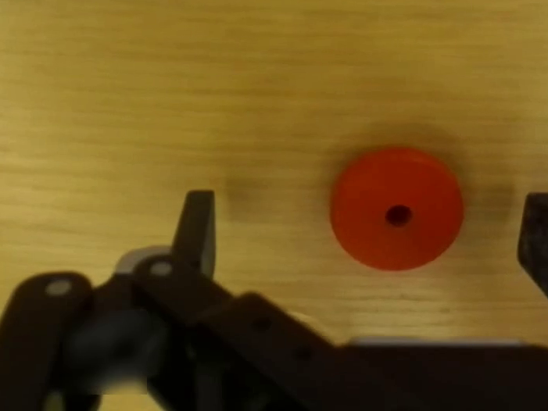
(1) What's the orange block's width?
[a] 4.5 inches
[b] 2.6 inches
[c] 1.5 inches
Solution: c
